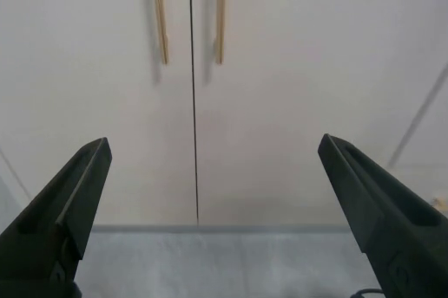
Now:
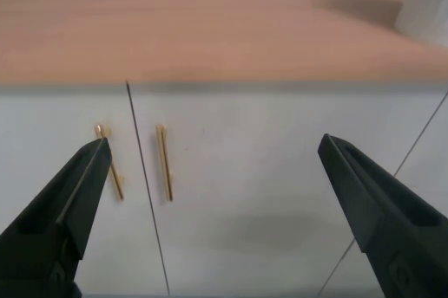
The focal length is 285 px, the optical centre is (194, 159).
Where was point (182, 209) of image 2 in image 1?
[228, 89]
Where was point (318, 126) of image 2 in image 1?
out of view
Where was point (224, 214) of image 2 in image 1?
[272, 98]
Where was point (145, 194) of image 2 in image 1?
[189, 65]
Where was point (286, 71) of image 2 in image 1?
out of view
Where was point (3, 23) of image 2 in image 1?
out of view
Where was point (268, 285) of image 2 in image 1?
[303, 214]
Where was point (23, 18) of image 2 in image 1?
out of view
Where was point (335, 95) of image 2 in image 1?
out of view
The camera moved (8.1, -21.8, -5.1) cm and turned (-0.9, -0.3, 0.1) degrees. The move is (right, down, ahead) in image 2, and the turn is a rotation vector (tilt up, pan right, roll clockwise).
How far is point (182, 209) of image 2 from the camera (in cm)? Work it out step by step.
Same point in image 1: (228, 89)
Lens distortion: small
Corrected for the turn = (228, 89) rotated by (0.9, 0.3, -0.1) degrees = (230, 84)
Shift in y = 84 - 209 = -125 px
Pixels from centre = 84 - 159 = -75 px
Depth = (focal length * move down - pixels from centre * move ahead) / shift = (285 * (-21.8) - (-75) * (-5.1)) / (-125) = (-6213 - 382.5) / (-125) = -6595.5 / (-125) = 52.8 cm
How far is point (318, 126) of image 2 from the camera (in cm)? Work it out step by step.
Same point in image 1: out of view, so can't triangulate
Depth ~ 38.8 cm
